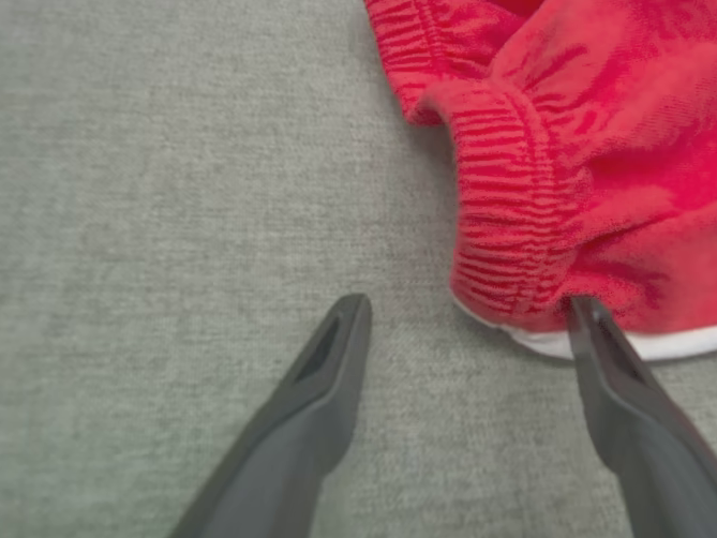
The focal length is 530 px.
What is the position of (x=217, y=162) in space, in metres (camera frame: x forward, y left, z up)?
(0.136, 0.032, 0.025)

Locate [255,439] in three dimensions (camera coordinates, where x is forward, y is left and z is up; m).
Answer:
(0.074, 0.013, -0.023)

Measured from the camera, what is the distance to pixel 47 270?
4.65 inches

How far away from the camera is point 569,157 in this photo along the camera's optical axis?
0.09 meters

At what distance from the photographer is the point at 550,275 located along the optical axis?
3.82 inches

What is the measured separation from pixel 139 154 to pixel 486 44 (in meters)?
0.09

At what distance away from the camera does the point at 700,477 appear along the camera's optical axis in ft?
0.19

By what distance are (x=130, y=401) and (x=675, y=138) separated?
0.381 ft

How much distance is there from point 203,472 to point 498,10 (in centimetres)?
13.9

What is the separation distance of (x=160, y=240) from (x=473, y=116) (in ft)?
0.23

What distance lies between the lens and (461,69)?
14.3 cm

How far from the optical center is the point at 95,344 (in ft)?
0.36

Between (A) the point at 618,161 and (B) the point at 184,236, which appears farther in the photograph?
(B) the point at 184,236

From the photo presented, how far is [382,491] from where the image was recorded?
3.77 inches

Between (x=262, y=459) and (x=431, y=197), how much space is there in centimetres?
8.0

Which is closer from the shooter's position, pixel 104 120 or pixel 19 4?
pixel 104 120

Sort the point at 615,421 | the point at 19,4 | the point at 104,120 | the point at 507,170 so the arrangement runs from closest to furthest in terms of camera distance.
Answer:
1. the point at 615,421
2. the point at 507,170
3. the point at 104,120
4. the point at 19,4

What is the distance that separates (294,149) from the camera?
0.457ft

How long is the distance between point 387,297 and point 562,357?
4.1 cm

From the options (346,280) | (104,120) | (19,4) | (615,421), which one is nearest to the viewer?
(615,421)

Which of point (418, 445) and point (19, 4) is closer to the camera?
point (418, 445)

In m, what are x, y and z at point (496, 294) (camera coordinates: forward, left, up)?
(0.100, -0.027, -0.005)

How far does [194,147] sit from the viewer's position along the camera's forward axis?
5.43 inches
